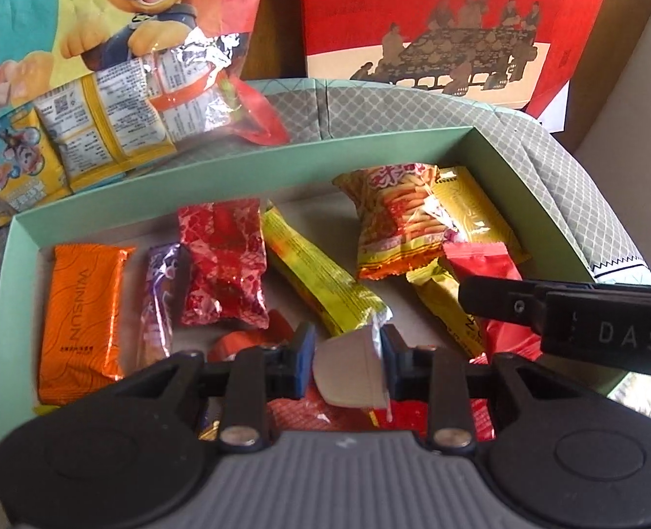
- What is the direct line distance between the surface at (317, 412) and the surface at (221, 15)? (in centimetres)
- 29 cm
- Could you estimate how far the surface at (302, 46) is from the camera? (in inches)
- 13 in
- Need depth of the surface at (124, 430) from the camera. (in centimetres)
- 6 cm
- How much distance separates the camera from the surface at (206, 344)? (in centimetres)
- 21 cm
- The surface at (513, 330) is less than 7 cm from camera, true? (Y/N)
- N
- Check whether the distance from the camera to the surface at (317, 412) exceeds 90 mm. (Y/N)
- Y
